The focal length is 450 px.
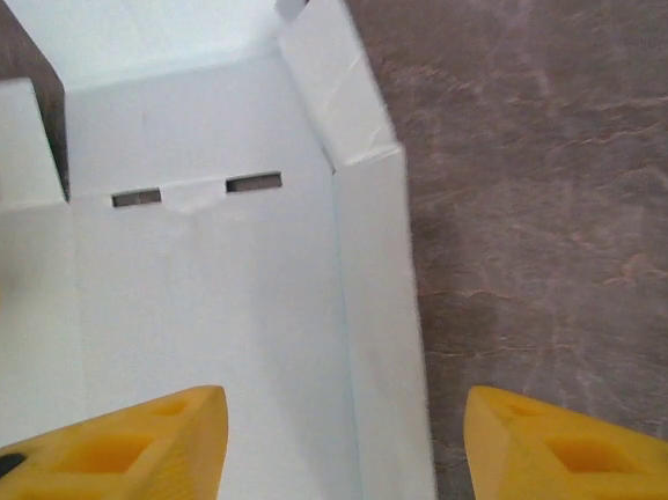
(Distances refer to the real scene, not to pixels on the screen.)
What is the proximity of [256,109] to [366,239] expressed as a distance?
0.059m

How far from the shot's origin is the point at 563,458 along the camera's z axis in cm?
7.2

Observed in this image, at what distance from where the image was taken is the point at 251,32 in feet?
0.509

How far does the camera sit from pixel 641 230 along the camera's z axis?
0.136 metres

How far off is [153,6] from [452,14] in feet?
0.324

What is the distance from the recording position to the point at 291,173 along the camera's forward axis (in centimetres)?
15.5

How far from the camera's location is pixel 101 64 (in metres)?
0.163

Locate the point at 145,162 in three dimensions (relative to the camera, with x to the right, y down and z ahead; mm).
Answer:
(-68, -32, 164)

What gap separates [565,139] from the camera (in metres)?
0.140

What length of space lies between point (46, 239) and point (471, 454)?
0.164 meters

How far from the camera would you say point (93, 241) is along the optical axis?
168mm

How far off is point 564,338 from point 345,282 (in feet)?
0.234

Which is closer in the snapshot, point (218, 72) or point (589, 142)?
point (589, 142)

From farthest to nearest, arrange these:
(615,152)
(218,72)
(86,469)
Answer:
(218,72)
(615,152)
(86,469)

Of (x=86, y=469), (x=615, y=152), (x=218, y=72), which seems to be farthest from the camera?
(x=218, y=72)

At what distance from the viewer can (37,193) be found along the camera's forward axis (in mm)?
172

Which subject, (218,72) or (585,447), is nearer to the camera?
(585,447)

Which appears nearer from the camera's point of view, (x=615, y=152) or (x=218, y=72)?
(x=615, y=152)

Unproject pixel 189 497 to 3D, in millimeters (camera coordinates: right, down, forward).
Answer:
(-24, 40, 75)

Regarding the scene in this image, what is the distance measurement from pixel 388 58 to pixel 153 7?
0.080 m

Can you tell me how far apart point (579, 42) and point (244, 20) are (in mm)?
110

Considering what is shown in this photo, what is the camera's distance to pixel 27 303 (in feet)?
0.566

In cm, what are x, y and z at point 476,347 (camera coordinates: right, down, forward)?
(4.6, 3.1, 14.5)
